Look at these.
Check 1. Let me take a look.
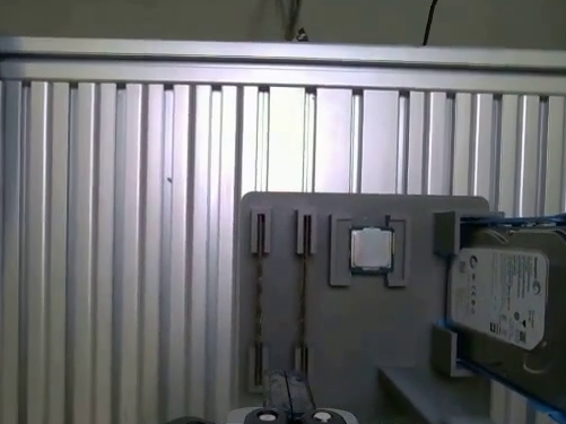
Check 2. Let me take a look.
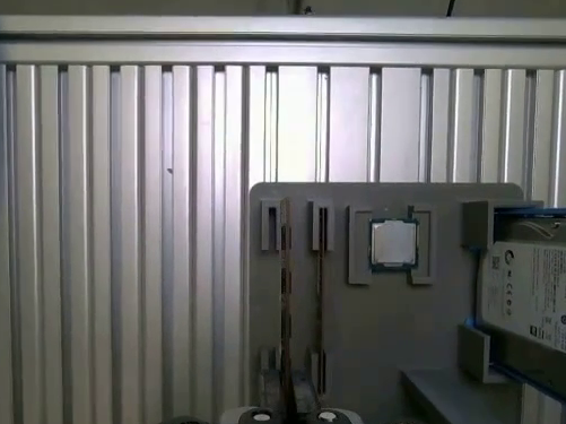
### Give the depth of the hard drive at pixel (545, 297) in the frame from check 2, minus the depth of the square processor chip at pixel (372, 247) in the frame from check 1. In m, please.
-0.099 metres

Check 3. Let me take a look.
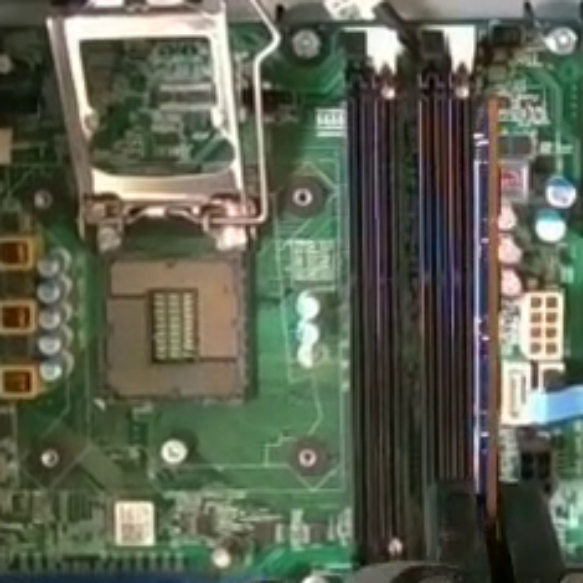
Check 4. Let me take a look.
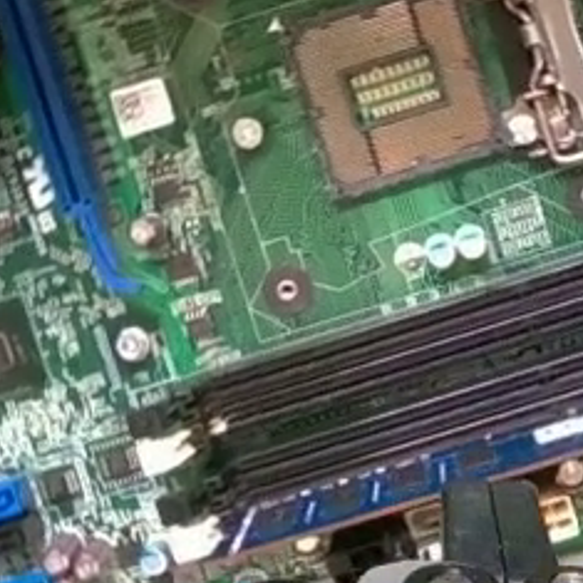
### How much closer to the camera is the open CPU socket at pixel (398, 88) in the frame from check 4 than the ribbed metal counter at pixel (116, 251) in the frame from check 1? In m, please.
0.145 metres

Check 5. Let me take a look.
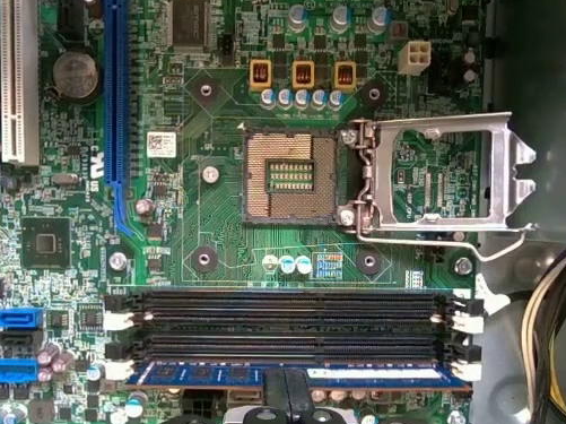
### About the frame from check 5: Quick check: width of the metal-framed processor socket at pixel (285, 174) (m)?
approximately 0.040 metres

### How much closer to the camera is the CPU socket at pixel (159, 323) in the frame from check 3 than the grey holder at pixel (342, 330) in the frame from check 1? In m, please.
0.088 metres

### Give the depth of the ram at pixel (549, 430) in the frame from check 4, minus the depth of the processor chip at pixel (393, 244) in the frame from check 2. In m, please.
-0.111 metres

